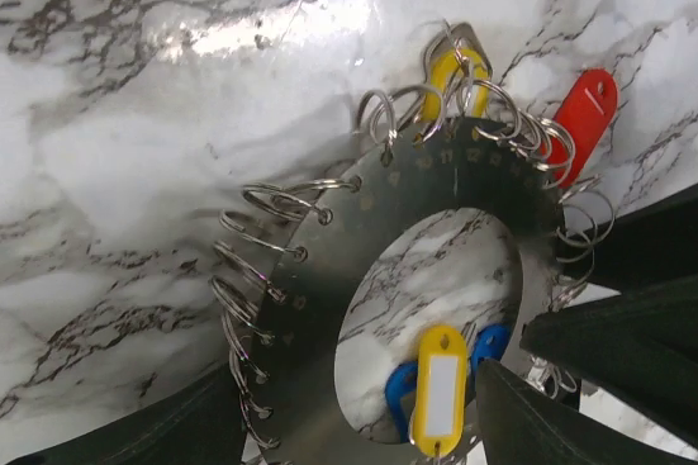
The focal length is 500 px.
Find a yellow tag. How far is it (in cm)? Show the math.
Location: (437, 421)
Edges: (434, 457), (447, 326)
Size in pixels = sqrt((447 - 434)**2 + (457 - 326)**2) = 132 px
True size ~ 5.1 cm
Depth = focal length * true size / size in pixels = 500 * 5.1 / 132 = 19.3 cm
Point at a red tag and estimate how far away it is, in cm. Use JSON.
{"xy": [587, 110], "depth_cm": 18.8}
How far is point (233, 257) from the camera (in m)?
0.137
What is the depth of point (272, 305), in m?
0.133
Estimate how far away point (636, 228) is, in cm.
18.6
